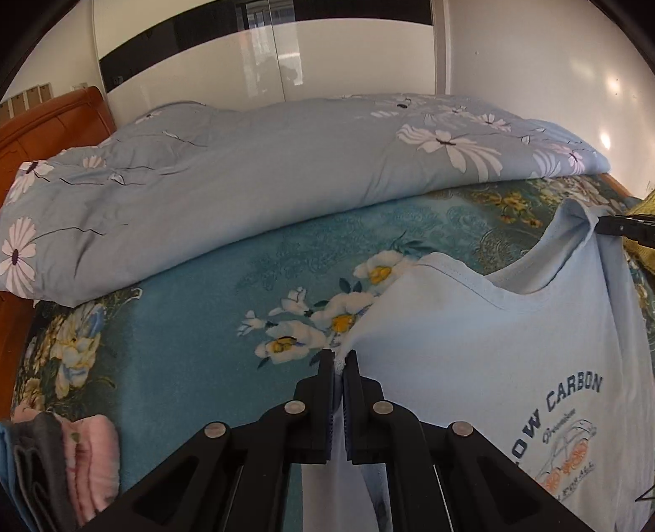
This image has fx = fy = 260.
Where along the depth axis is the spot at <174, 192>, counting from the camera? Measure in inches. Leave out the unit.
17.1
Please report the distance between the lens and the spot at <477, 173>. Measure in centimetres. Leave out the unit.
39.1
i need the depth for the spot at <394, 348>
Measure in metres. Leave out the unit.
0.119
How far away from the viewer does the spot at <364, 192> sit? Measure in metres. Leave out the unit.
0.370
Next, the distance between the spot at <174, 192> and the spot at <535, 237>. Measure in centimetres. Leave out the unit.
64.9
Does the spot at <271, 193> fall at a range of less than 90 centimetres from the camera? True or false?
true
